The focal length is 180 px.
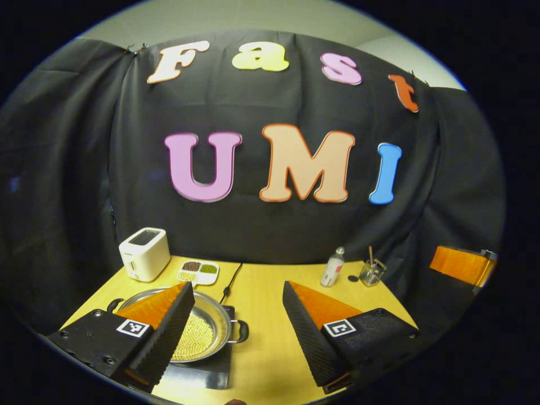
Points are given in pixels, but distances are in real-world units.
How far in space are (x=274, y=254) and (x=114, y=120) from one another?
107.0 centimetres

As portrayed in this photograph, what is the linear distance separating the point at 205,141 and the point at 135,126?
14.68 inches

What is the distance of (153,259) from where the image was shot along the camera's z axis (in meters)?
0.524

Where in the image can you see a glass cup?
[371,273]

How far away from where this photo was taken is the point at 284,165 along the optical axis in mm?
606

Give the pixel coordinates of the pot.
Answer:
(215, 327)

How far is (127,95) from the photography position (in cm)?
51.4

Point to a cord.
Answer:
(228, 288)

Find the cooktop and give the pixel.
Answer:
(205, 374)

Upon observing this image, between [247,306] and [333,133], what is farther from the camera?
[333,133]

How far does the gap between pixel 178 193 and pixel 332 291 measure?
771 mm

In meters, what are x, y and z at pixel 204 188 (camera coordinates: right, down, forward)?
(-0.249, -0.064, 0.653)

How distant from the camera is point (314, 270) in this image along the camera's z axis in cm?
75.0

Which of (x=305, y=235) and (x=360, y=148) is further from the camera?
(x=305, y=235)

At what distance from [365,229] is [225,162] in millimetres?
682

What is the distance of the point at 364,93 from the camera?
0.549m

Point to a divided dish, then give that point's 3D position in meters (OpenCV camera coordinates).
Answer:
(198,271), at (-0.273, 0.314, 0.619)

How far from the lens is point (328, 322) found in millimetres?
77

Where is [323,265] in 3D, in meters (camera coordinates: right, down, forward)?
(0.264, 0.336, 0.787)

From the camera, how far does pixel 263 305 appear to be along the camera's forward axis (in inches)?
20.06

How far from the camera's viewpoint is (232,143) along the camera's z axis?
59.5 cm

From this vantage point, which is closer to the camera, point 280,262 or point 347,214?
point 347,214

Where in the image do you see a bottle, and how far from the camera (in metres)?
(333, 267), 0.585 metres
